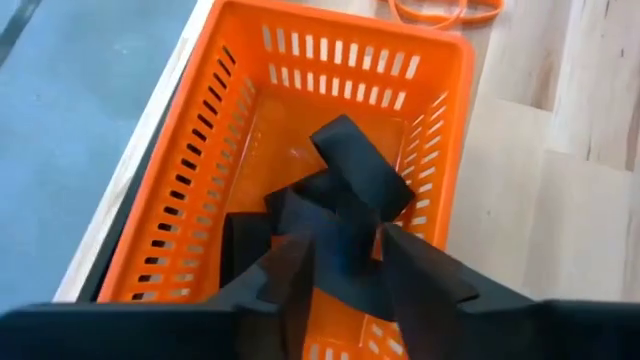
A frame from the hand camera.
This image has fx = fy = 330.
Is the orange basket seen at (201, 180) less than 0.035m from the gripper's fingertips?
No
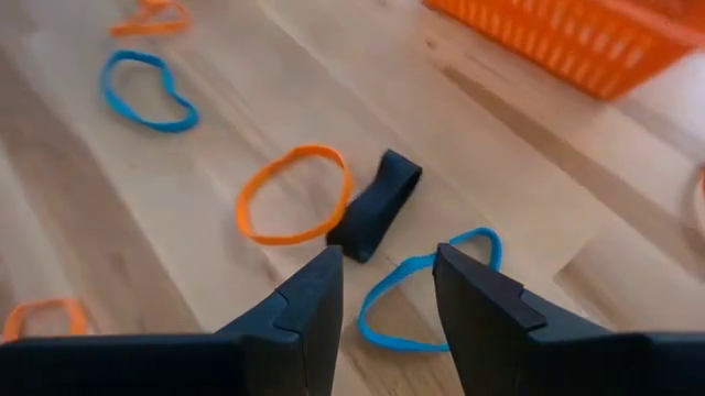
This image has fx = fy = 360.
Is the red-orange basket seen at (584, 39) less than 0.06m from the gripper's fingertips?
No
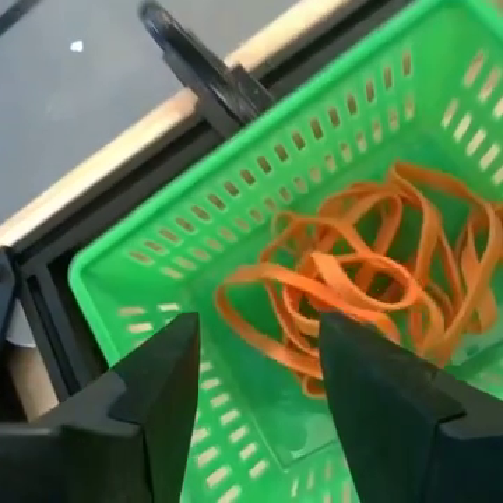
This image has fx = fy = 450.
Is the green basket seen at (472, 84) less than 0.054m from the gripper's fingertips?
No
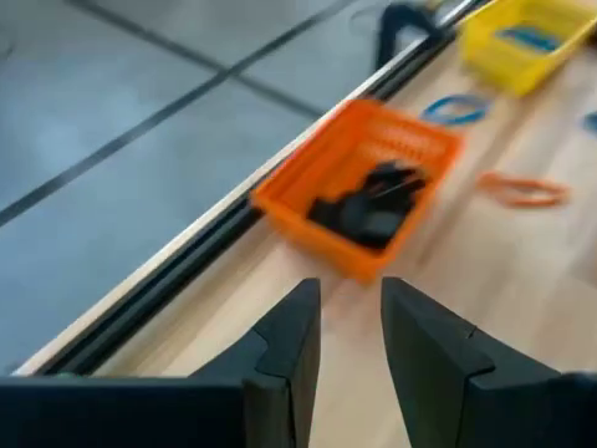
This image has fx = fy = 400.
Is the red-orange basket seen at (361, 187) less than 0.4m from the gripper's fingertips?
Yes
